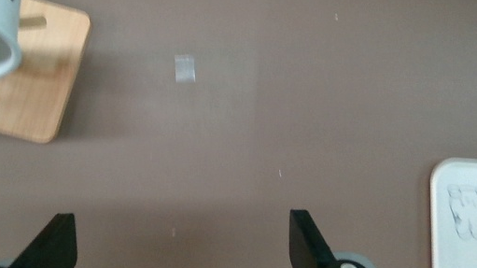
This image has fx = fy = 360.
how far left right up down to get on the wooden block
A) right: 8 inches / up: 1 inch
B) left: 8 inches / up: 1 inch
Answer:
B)
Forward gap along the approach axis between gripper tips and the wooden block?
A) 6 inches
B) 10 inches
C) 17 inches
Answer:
B)
